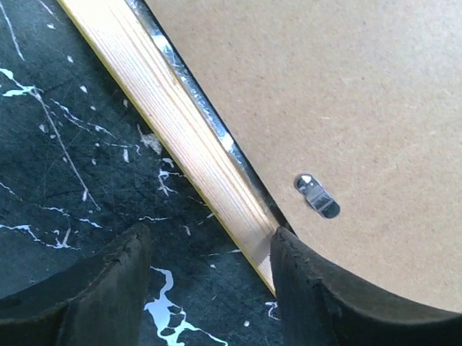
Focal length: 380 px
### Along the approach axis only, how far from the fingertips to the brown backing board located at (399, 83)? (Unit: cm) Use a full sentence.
The forward offset of the brown backing board located at (399, 83) from the gripper's fingertips along the tool axis is 4.4 centimeters.

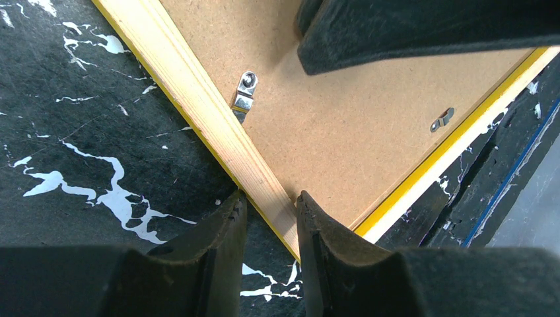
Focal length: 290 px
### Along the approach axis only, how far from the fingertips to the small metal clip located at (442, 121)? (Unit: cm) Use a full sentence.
The forward offset of the small metal clip located at (442, 121) from the gripper's fingertips along the tool axis is 6.5 centimeters.

